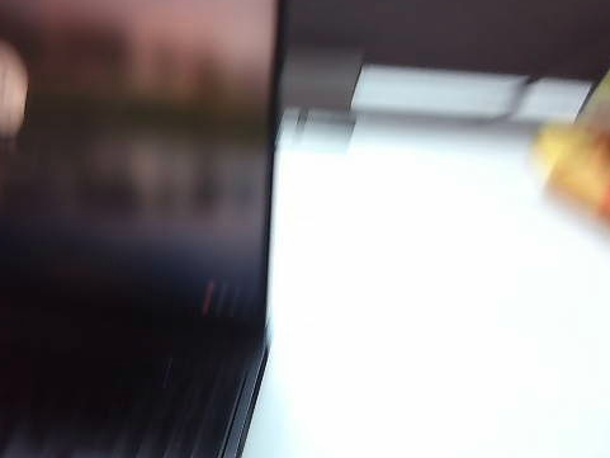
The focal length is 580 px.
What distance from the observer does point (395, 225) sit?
1.797ft

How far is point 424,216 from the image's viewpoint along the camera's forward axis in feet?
1.85

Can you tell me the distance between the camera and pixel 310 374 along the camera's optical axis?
0.40m

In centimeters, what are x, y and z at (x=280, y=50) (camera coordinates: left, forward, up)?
(1.4, 32.5, 9.9)

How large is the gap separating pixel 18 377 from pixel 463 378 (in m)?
0.30

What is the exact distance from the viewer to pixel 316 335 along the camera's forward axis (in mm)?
432

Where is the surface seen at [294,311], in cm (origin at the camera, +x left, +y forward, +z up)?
(0.8, 45.2, -6.5)

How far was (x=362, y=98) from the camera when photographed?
2.520 feet

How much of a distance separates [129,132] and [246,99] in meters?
0.08

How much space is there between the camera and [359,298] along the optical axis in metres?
0.47

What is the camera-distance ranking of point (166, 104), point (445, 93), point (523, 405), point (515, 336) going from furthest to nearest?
point (445, 93) > point (515, 336) > point (523, 405) > point (166, 104)

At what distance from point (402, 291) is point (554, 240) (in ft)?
0.55

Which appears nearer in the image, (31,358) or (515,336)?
(31,358)

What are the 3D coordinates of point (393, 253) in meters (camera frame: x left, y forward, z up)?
(-0.079, 0.514, -0.022)

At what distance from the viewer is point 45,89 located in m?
0.36

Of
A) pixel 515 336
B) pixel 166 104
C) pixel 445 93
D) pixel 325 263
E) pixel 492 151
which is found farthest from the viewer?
pixel 445 93

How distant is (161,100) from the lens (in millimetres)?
348

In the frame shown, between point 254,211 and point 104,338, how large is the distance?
0.460 ft

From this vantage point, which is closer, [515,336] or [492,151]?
[515,336]

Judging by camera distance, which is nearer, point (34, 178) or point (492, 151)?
point (34, 178)

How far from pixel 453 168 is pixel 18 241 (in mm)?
437

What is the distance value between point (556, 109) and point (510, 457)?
53.7cm

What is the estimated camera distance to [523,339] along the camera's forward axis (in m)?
0.44
